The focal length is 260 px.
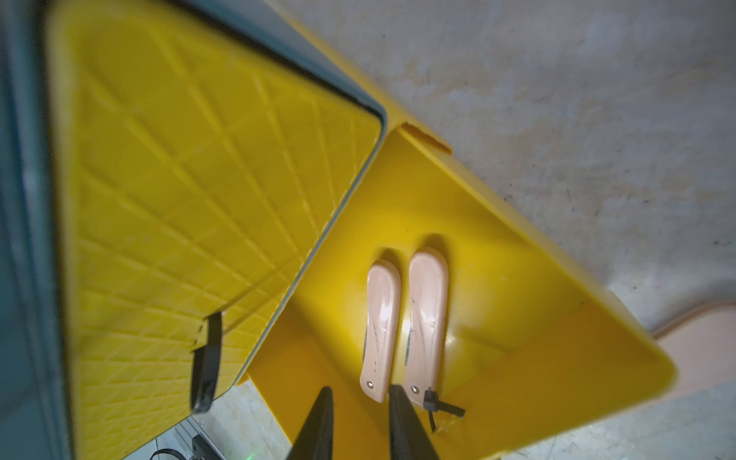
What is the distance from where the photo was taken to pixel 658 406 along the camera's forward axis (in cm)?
11.4

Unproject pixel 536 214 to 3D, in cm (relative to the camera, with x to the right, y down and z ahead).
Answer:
(8.7, -1.3, 13.0)

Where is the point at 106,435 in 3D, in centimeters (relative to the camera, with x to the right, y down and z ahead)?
(-10.2, 7.1, 10.2)

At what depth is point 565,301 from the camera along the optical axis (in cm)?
12.6

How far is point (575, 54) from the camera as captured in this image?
0.113 m

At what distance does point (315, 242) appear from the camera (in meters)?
0.105

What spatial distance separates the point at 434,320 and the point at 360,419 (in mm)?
110

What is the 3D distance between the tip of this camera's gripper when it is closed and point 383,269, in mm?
78

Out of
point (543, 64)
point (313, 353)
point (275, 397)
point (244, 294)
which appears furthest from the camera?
point (313, 353)

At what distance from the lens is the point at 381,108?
7.8cm

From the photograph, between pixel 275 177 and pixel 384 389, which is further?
pixel 384 389

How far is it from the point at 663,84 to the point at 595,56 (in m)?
0.026

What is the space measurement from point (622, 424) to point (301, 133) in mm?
183

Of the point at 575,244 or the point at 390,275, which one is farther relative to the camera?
the point at 390,275

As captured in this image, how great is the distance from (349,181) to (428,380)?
13.3cm

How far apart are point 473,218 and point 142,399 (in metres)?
0.169

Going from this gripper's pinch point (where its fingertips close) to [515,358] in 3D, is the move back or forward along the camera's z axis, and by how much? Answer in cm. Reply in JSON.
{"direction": "forward", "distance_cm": 4.3}

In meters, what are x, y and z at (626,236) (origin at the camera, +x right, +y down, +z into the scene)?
(0.115, -0.002, 0.112)

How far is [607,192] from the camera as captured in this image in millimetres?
114

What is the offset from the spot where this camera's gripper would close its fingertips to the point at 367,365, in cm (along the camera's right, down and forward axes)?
(0.2, 3.3, 9.0)

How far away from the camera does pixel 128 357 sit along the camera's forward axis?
0.079m

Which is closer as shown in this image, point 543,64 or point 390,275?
point 543,64

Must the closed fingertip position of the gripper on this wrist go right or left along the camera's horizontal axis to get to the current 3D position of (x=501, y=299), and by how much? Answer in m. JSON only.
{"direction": "right", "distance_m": 0.076}

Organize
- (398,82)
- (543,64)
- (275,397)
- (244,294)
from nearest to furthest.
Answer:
(244,294), (543,64), (398,82), (275,397)

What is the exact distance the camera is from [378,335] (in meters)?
0.176

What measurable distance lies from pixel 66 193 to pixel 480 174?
0.152 metres

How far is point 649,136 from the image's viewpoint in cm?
10.4
